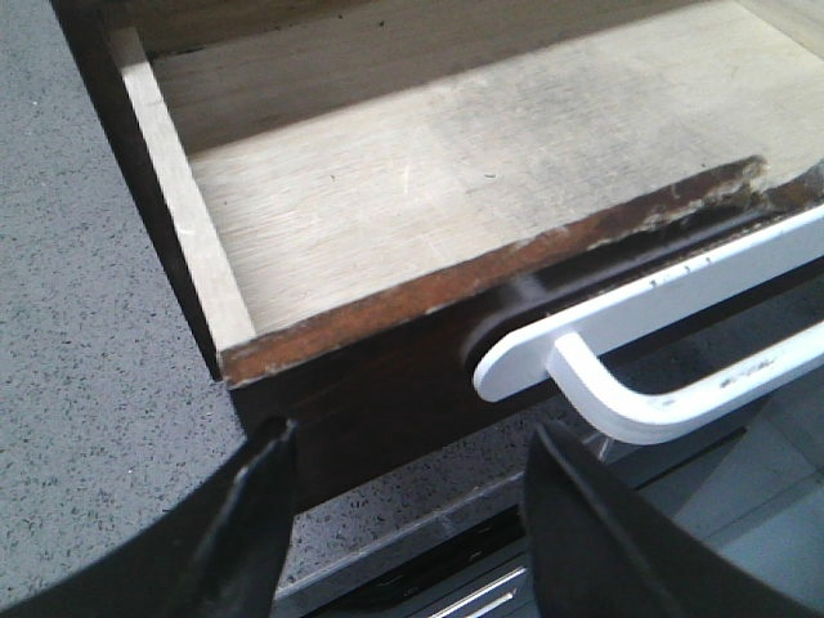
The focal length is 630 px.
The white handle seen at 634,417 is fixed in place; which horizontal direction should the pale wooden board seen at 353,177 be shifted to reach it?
Right
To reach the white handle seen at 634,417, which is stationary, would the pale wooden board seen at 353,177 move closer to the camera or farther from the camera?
Closer
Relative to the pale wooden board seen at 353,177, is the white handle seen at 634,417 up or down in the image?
Down
